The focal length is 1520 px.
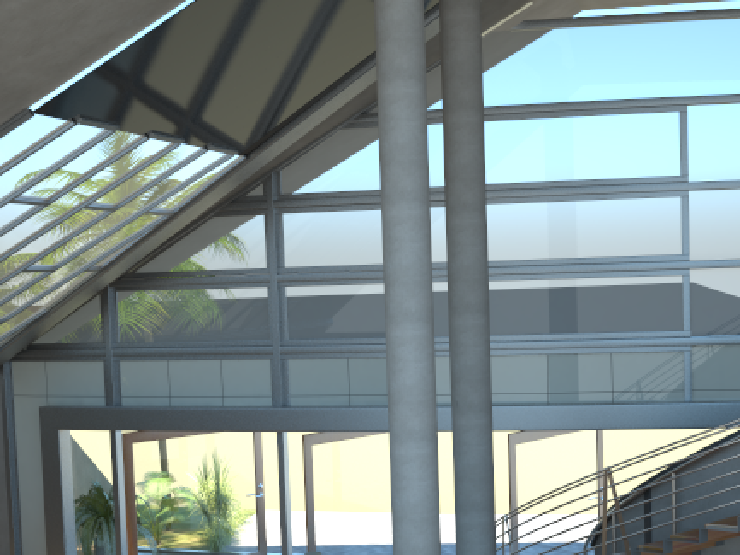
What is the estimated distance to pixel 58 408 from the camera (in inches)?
778

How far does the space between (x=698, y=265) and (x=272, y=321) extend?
520 cm

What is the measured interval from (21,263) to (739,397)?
8.19 metres

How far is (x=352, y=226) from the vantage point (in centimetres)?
1843

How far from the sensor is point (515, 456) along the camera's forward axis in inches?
686

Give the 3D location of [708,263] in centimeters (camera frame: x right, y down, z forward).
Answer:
(389, -16, 1733)

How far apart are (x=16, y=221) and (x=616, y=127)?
6.88m

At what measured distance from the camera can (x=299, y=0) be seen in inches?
526

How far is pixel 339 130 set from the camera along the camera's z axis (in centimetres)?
1846

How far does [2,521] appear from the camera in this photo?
20.6 m

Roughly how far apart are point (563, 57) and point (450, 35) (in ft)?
13.4

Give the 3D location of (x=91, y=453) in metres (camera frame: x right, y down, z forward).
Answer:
(-6.43, 4.08, 35.15)

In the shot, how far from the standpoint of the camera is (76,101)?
41.9 feet

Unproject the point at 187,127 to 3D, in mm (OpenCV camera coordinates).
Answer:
(-1774, -1451, 15069)

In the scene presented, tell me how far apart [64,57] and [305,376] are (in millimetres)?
7527

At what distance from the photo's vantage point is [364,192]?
18363mm

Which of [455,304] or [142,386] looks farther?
[142,386]

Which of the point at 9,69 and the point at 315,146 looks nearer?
the point at 9,69

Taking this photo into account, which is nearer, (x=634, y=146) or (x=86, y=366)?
(x=634, y=146)

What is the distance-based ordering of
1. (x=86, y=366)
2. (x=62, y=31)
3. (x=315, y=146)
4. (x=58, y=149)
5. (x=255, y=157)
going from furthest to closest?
1. (x=86, y=366)
2. (x=315, y=146)
3. (x=255, y=157)
4. (x=58, y=149)
5. (x=62, y=31)

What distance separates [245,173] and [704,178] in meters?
5.28

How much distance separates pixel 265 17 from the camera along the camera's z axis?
523 inches

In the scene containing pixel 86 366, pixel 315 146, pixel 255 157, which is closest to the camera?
pixel 255 157
